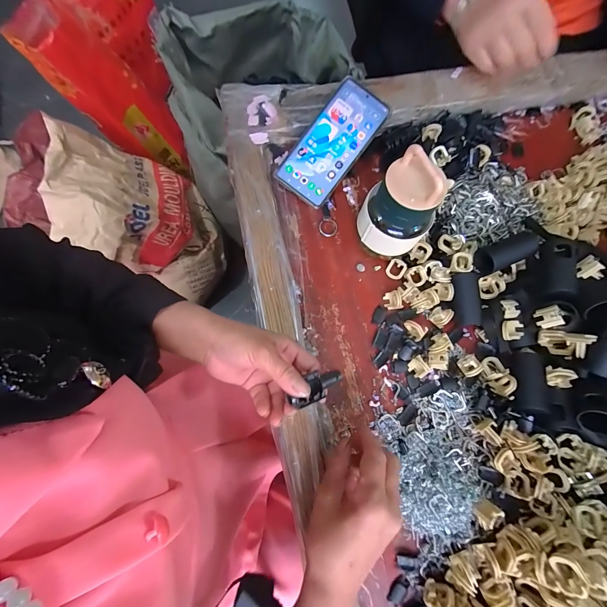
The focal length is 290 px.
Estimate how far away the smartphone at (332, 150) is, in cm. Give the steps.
Edges: (370, 92), (294, 193)
Real size across the view ~ 16.4 cm
Size in pixels = sqrt((370 - 294)**2 + (193 - 92)**2) = 126 px
Depth = focal length * real size / size in pixels = 290 * 16.4 / 126 = 37.7 cm
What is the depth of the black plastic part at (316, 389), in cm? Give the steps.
Edges: (332, 370), (296, 409)
Real size across the view ~ 4.8 cm
Size in pixels = sqrt((332 - 296)**2 + (409 - 370)**2) = 53 px
Depth = focal length * real size / size in pixels = 290 * 4.8 / 53 = 26.3 cm
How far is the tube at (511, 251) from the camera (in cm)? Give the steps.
Edges: (474, 266), (540, 239)
Real size across the view ~ 8.3 cm
Size in pixels = sqrt((540 - 474)**2 + (266 - 239)**2) = 71 px
Depth = focal length * real size / size in pixels = 290 * 8.3 / 71 = 33.9 cm
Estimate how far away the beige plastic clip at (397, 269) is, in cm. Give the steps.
Edges: (401, 259), (390, 278)
Real size across the view ~ 2.8 cm
Size in pixels = sqrt((401 - 390)**2 + (278 - 259)**2) = 22 px
Depth = focal length * real size / size in pixels = 290 * 2.8 / 22 = 36.9 cm
